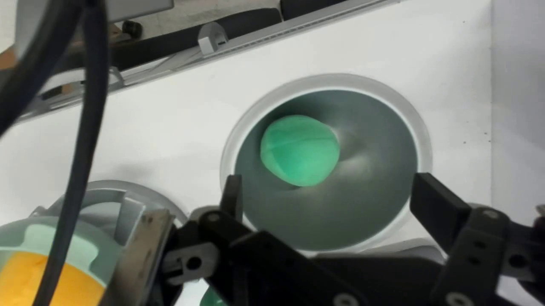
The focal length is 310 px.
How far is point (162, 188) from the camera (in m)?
0.243
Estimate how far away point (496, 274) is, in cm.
7.9
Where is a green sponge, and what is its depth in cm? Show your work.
Position in the image: (299, 143)
Endpoints: (265, 132), (334, 167)
Apparent span = √((334 − 265)² + (167 − 132)²) = 77 px
Real span ≈ 6.3 cm
Distance from the camera = focal length × real span / apparent span = 310 × 6.3 / 77 = 25.4 cm
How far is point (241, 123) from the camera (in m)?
0.221
